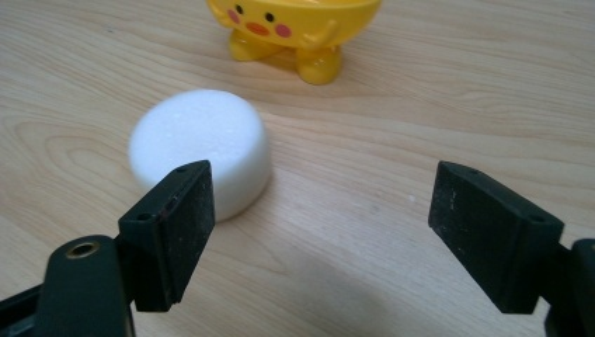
Prompt: So how far away from us is the point at (519, 163) in this picture? Answer in inches. Digits only.
Response: 6.6

Prompt: I wonder if the point at (521, 229) is further away from the camera than the point at (455, 291). Reply YES or NO.
Response: NO.

Prompt: what is distance of the point at (522, 294) to the camera
Answer in inches. Digits only.
Response: 2.6

Prompt: In the actual world, the point at (199, 58) is how far from the point at (455, 291)? Answer in inches. Digits only.
Response: 8.8

Prompt: what is the distance from camera to the point at (199, 58) minus the distance to the point at (512, 162)
Answer in inches. Digits only.
Response: 2.6

Prompt: Find the depth of the point at (170, 254). Answer in inches. Digits only.
Response: 2.6

